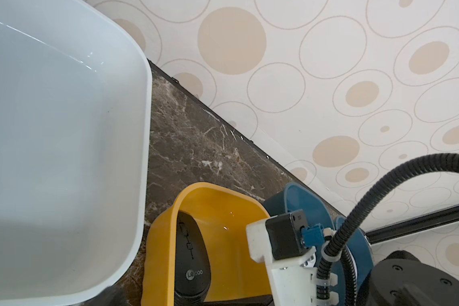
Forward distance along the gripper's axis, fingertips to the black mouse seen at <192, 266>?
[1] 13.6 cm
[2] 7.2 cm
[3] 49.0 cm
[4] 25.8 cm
1
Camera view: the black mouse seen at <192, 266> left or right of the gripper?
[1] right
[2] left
2
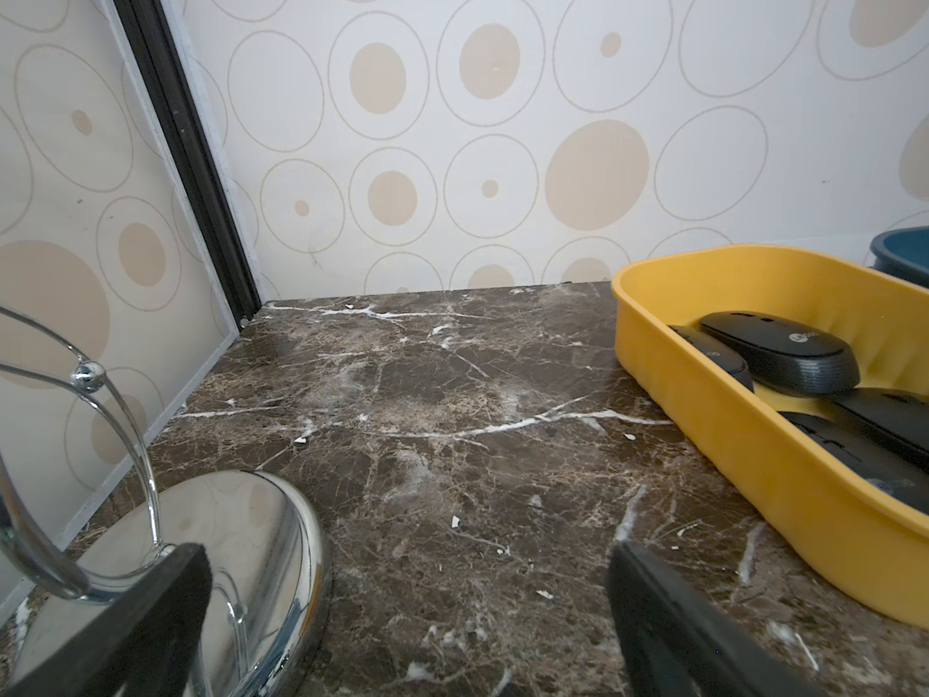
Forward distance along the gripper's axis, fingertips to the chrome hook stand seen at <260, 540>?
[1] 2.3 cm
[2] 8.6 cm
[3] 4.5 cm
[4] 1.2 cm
2
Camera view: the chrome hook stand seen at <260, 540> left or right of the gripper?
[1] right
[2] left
2
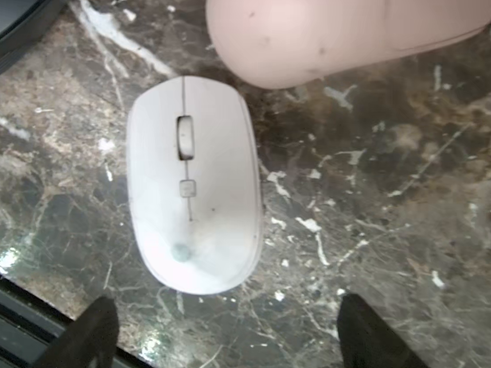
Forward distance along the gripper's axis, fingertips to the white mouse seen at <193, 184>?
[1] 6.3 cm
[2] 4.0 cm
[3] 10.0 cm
2
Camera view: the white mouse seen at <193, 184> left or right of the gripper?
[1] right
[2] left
2
